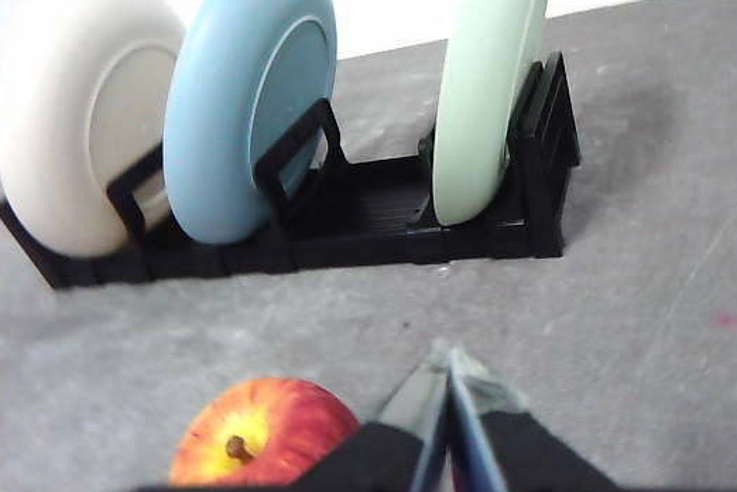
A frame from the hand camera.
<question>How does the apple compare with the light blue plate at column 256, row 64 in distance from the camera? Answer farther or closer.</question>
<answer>closer</answer>
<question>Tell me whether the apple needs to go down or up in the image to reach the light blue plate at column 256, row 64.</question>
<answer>up</answer>
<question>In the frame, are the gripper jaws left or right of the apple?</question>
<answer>right</answer>
